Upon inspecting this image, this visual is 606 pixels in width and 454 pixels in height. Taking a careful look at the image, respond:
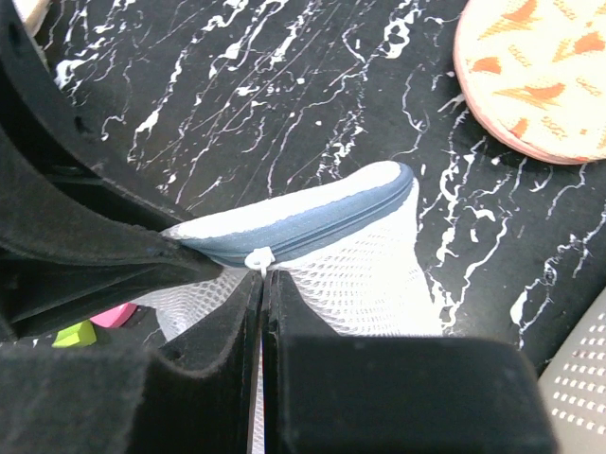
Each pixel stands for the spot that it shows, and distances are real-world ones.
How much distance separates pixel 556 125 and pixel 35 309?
0.34 meters

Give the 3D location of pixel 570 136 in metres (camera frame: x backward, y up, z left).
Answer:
(-0.306, 0.066, -0.196)

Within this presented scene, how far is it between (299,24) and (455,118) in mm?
179

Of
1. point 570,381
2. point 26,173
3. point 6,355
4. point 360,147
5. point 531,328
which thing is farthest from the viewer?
point 360,147

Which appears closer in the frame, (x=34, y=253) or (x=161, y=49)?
(x=34, y=253)

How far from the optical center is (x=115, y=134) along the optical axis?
1.329ft

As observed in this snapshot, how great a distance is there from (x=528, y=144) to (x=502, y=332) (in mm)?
144

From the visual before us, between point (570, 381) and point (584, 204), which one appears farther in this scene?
point (584, 204)

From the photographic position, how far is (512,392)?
3.2 cm

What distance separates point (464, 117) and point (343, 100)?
10.7 centimetres

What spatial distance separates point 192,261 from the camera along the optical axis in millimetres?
151

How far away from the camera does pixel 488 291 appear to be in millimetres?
325

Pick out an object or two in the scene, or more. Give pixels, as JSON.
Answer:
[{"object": "zipper band", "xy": [311, 222]}]

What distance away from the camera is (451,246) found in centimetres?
33.7

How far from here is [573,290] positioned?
31.7cm

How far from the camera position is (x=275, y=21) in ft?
1.35

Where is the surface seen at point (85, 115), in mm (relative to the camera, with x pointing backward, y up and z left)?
(-416, 115, 225)

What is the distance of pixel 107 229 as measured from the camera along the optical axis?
0.12 m
